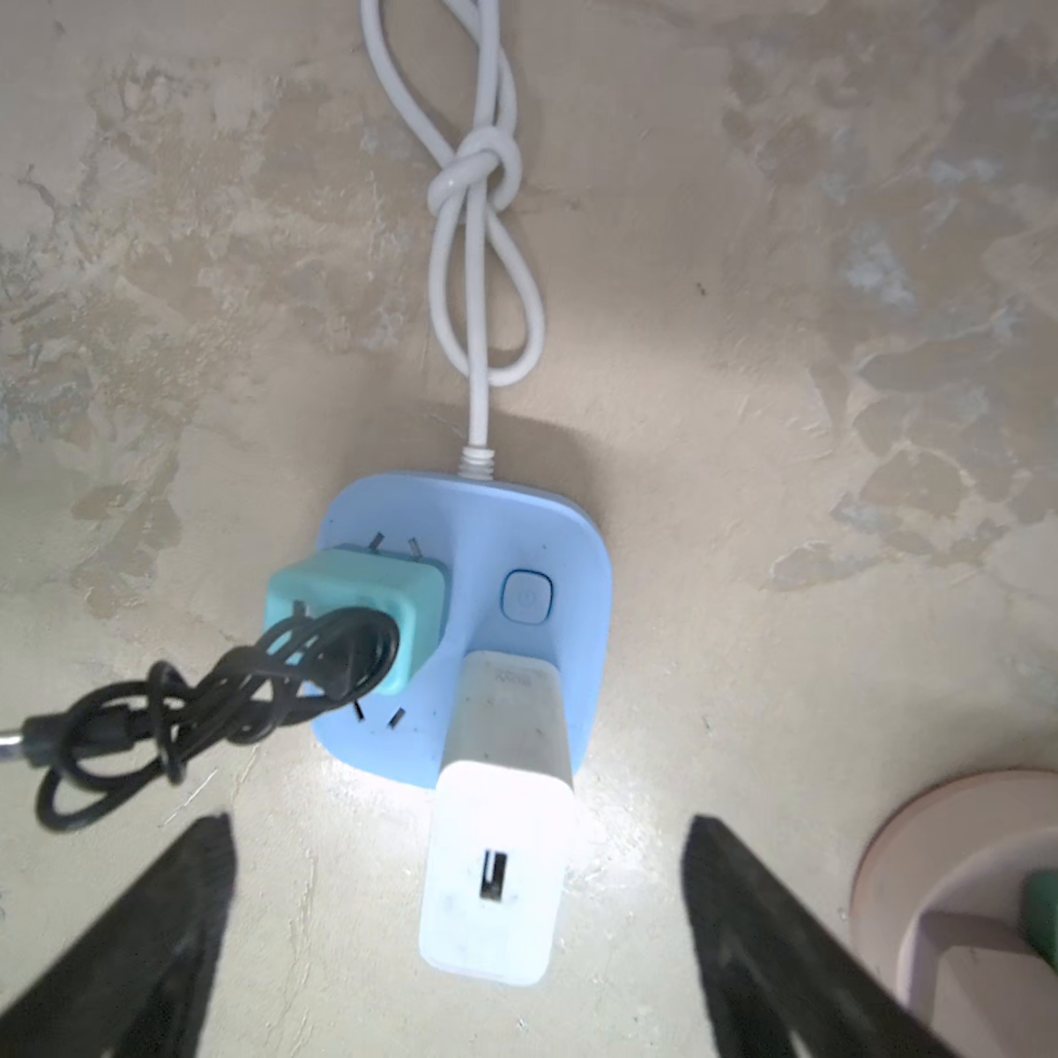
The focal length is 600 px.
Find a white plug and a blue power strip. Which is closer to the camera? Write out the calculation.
White plug: at (505, 780), depth ~ 13.4 cm
Blue power strip: at (517, 548), depth ~ 18.6 cm
Compare the depths: 13.4 < 18.6
Closer to the camera: white plug
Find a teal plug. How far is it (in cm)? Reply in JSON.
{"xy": [311, 585], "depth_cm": 15.2}
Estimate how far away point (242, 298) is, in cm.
22.2
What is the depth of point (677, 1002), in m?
0.229
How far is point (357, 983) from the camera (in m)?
0.251
